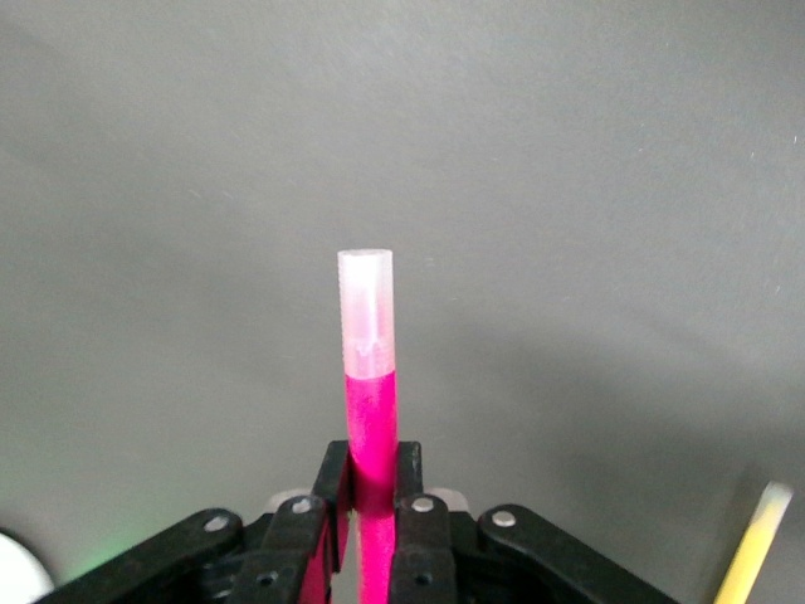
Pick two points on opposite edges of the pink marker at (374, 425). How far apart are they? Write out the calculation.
True size ≈ 1.4 cm
Opposite edges: (347, 427), (396, 425)
Size in the image = √((396 - 347)² + (427 - 425)²) = 49 px
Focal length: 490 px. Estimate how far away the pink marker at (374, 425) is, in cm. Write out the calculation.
Distance = focal length · true size / size in the image = 490 · 1.4 / 49 = 14.0 cm
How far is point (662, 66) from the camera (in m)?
0.299
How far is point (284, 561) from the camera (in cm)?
9.0
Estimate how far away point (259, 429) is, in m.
0.415
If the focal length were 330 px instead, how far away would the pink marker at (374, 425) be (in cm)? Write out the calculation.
Distance = focal length · true size / size in the image = 330 · 1.4 / 49 = 9.4 cm
